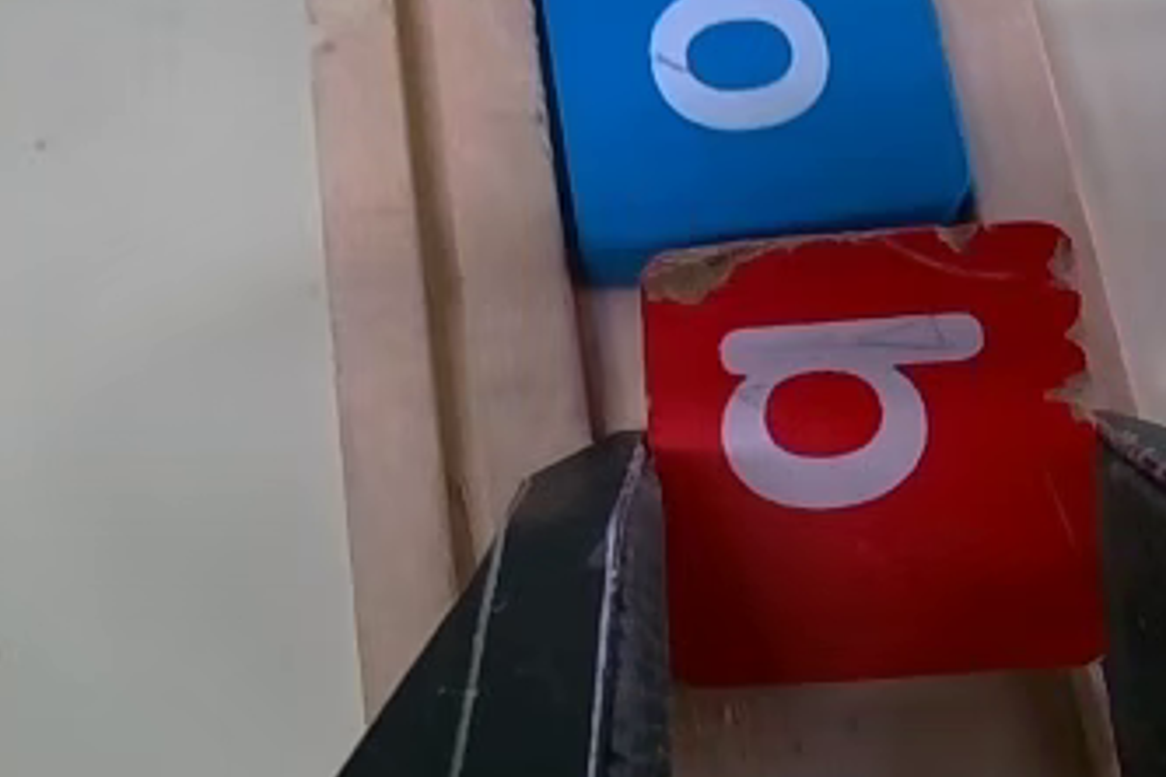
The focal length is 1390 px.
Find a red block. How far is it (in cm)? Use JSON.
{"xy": [873, 446], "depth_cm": 9.2}
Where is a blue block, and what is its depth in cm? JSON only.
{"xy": [740, 36], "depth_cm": 10.9}
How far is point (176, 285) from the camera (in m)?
0.111
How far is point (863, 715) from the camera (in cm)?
10.0
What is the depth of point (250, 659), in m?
0.102
